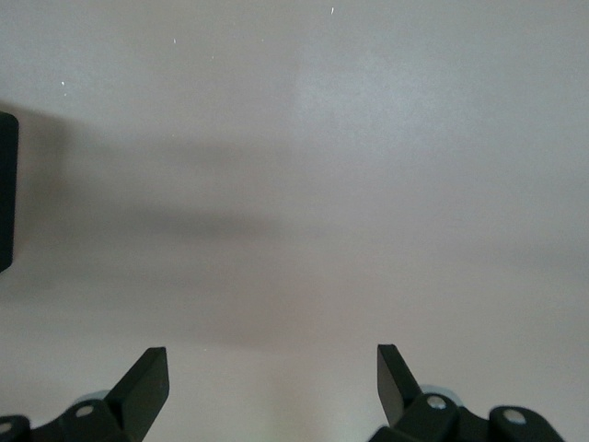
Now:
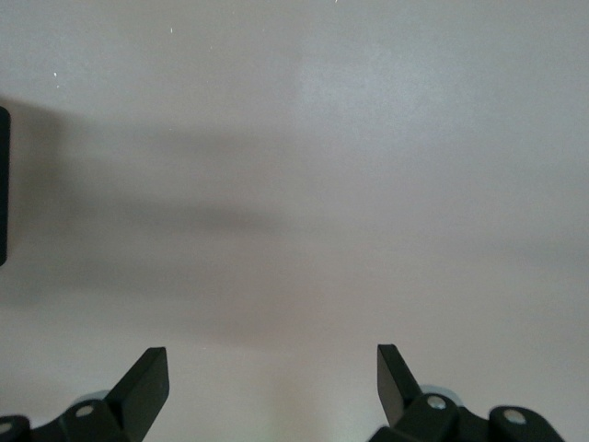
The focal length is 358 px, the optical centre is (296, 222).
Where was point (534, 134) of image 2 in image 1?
[524, 139]
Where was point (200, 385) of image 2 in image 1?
[201, 387]
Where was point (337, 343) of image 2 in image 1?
[336, 345]
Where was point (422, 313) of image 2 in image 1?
[419, 314]
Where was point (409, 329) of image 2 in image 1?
[406, 330]
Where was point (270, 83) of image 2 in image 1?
[269, 91]
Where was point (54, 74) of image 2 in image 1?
[62, 82]
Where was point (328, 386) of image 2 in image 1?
[327, 387]
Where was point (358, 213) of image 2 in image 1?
[355, 215]
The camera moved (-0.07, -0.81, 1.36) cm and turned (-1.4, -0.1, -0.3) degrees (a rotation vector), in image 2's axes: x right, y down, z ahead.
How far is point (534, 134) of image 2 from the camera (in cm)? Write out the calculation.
Same point in image 1: (524, 139)
Lens distortion: small
Without the rotation = (524, 139) rotated by (1.4, 0.1, 0.3) degrees = (527, 131)
Parallax in x = 527 − 534 = -7 px, too small to triangulate
Depth by eye ≈ 45.6 cm
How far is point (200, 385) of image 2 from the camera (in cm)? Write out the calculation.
Same point in image 1: (201, 387)
Lens distortion: small
Without the rotation = (201, 387) rotated by (1.4, 0.1, 0.3) degrees = (202, 376)
Parallax in y = 376 − 385 = -9 px, too small to triangulate
Depth by eye ≈ 56.4 cm
